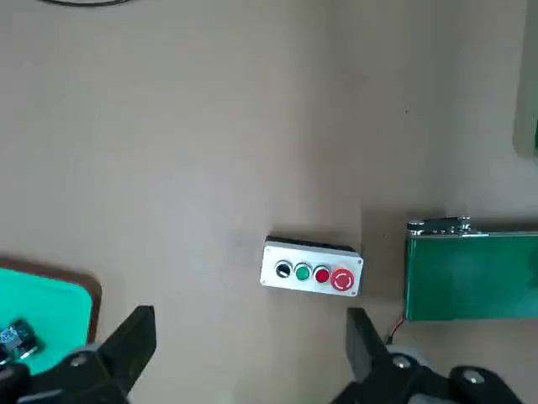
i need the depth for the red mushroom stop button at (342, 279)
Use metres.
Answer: about 0.540 m
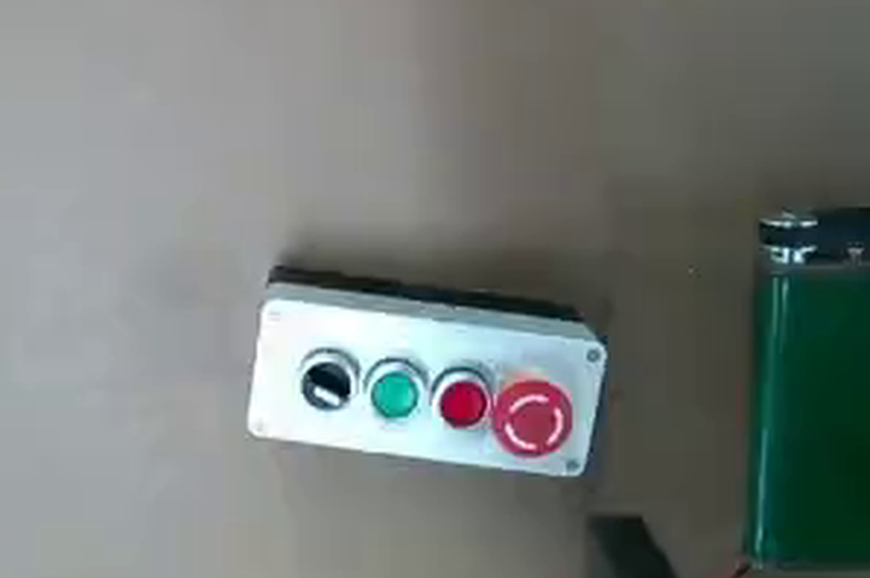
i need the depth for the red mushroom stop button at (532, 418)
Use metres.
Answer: about 0.540 m
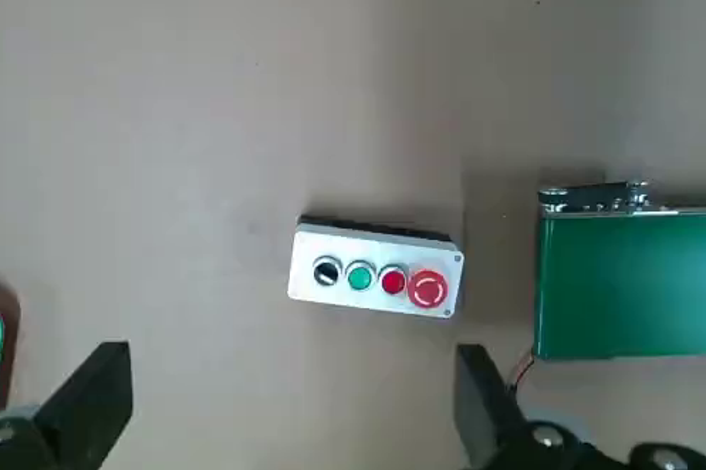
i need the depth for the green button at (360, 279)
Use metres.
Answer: about 0.541 m
